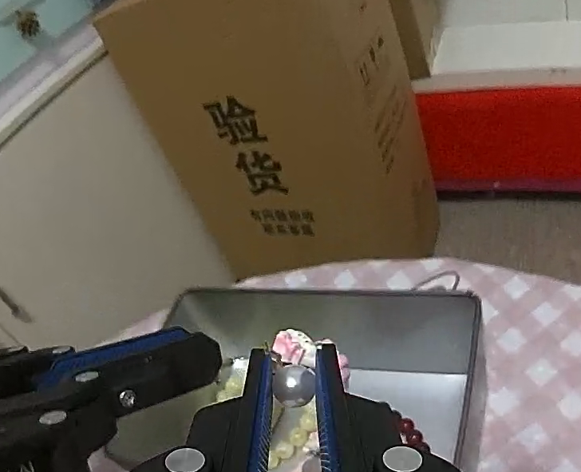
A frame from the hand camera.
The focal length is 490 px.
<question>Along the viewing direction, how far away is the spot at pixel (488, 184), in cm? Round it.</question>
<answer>Approximately 122 centimeters</answer>
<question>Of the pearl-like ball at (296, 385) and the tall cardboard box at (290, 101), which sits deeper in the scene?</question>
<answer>The tall cardboard box</answer>
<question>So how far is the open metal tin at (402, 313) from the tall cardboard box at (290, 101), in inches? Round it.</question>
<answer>Approximately 26 inches</answer>
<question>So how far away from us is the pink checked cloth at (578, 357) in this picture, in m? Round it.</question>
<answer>Approximately 0.21 meters</answer>
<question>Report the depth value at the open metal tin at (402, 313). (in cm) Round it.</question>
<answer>Approximately 20 centimeters</answer>
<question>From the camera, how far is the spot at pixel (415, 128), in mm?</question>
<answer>Approximately 1071 millimeters</answer>
